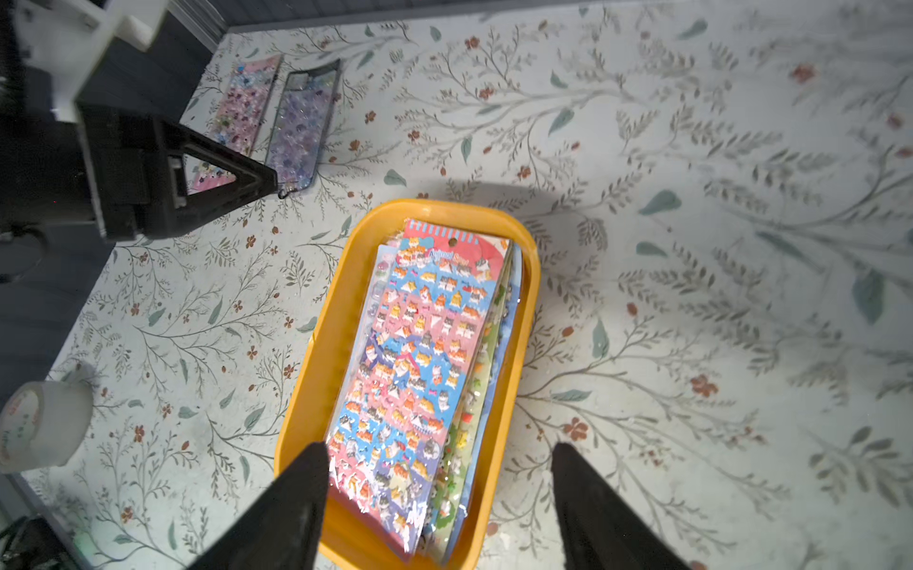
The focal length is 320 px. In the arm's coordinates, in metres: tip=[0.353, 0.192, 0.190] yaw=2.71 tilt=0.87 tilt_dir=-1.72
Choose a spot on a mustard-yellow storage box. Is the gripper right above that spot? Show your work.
Mustard-yellow storage box: pixel (316, 355)
Spot straight below the gripper: (501, 435)
Error right in the picture ≈ -0.146 m
Error up in the picture ≈ 0.050 m
Picture right, in the arm's axes = (cos(yaw), sin(yaw)) = (cos(2.71), sin(2.71)) = (-0.908, 0.418)
Picture up, in the arm's axes = (-sin(yaw), cos(yaw)) = (-0.418, -0.908)
Move = error right · picture right + error up · picture up = -0.146 · (-0.908, 0.418) + 0.050 · (-0.418, -0.908) = (0.112, -0.106) m
Goal = tip + move = (0.353, 0.192) + (0.112, -0.106) = (0.465, 0.086) m
Distance to move = √(0.112² + (-0.106)²) = 0.154 m
Lined up (within 0.02 m)? 0.154 ≥ 0.02, so no
